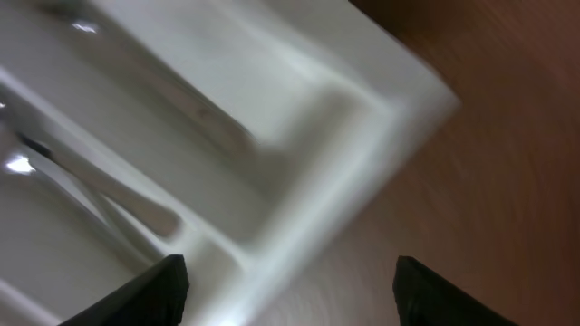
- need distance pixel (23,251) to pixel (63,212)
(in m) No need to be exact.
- 0.04m
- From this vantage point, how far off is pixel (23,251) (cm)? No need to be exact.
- 20cm
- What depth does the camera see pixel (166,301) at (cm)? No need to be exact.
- 8cm
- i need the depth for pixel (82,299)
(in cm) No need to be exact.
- 21cm
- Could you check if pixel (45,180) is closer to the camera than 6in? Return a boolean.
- false
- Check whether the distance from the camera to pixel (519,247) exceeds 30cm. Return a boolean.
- false
